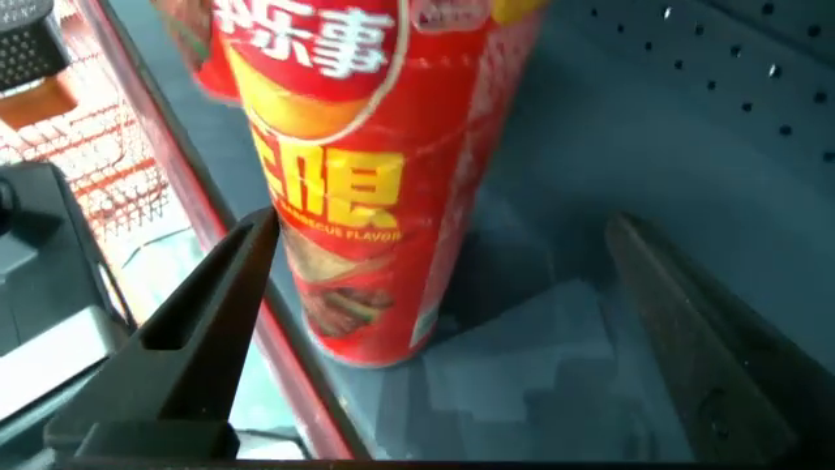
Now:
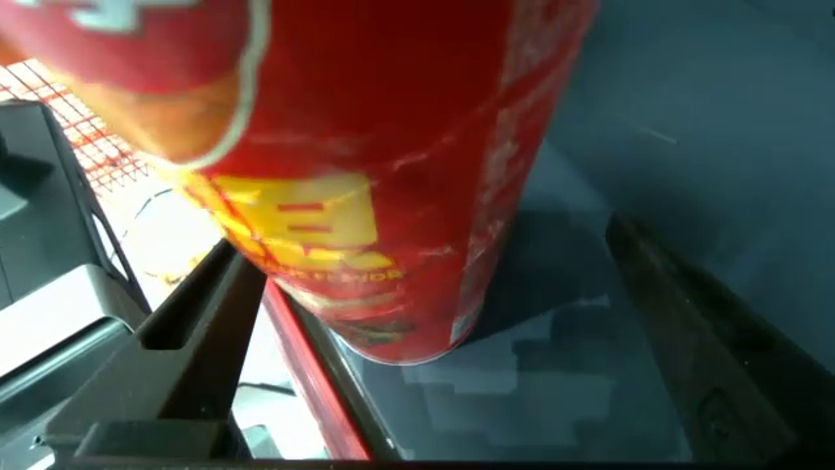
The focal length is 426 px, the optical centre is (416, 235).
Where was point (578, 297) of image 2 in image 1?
[519, 314]
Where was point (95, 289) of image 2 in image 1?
[98, 328]
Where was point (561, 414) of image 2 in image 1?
[506, 411]
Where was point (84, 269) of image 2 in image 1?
[88, 311]
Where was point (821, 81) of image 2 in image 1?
[709, 136]
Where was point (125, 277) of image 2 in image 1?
[125, 320]
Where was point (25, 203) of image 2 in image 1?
[35, 253]
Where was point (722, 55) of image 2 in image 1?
[634, 116]
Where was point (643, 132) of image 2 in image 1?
[573, 179]
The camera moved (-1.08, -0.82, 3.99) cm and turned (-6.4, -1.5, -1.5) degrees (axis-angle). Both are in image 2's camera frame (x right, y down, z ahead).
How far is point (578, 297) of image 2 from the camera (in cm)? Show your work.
Same point in image 1: (519, 314)
Lens distortion: small
Corrected for the turn = (519, 314) rotated by (6.4, 1.5, 1.5) degrees = (528, 269)
Disparity in x = 528 - 578 = -50 px
Pixels from centre = 528 - 416 = 112 px
Depth = (focal length × move right - pixels from centre × move ahead) / disparity = (426 × (-1.08) - 112 × 3.99) / (-50) = (-460.08 - 446.88) / (-50) = -906.96 / (-50) = 18.1 cm
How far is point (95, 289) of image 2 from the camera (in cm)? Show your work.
Same point in image 1: (98, 328)
Lens distortion: small
Corrected for the turn = (98, 328) rotated by (6.4, 1.5, 1.5) degrees = (118, 270)
Disparity in x = 118 - 95 = 23 px
Pixels from centre = 118 - 416 = -298 px
Depth = (focal length × move right - pixels from centre × move ahead) / disparity = (426 × (-1.08) - (-298) × 3.99) / 23 = (-460.08 - (-1189.02)) / 23 = 728.94 / 23 = 31.7 cm
